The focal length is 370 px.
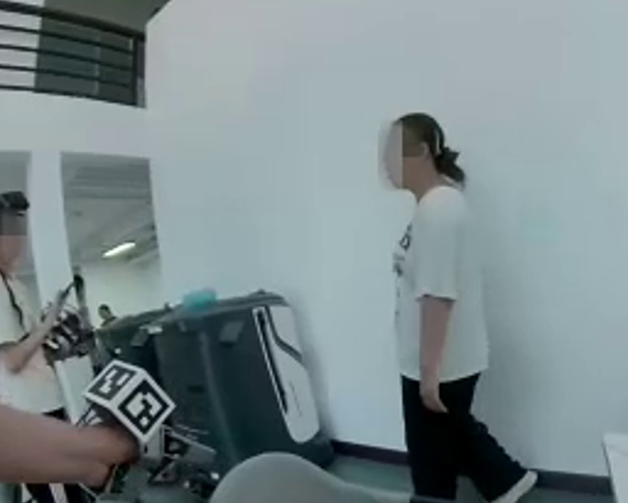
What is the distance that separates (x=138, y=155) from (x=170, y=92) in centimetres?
59.7

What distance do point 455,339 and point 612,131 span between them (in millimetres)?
1138

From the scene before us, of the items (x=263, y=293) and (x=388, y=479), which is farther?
(x=263, y=293)

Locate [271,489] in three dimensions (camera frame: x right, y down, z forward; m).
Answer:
(-0.100, 0.436, 0.610)

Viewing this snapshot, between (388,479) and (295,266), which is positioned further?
(295,266)

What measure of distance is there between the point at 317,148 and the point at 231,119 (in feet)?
2.631

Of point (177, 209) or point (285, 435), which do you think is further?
point (177, 209)

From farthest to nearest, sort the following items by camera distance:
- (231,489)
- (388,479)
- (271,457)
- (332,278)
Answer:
(332,278) → (388,479) → (271,457) → (231,489)

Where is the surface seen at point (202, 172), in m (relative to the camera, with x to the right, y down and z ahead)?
(-0.811, -0.587, 2.866)

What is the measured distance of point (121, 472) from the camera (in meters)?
0.399

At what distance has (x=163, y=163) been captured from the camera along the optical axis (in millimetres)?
3214

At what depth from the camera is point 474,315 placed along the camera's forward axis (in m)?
1.127

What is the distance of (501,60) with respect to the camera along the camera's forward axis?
1.589 m

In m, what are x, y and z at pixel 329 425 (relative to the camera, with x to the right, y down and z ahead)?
(0.071, 1.076, 2.159)

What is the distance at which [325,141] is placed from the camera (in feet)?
7.146

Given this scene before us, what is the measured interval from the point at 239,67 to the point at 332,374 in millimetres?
2139

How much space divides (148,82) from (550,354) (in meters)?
3.784

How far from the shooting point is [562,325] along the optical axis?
1.365 metres

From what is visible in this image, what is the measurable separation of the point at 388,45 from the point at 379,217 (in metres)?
0.911

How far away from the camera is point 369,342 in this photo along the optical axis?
1.984 meters

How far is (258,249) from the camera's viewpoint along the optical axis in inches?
98.39

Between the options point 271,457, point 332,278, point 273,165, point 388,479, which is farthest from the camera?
point 273,165

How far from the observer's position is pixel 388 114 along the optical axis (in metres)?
1.938
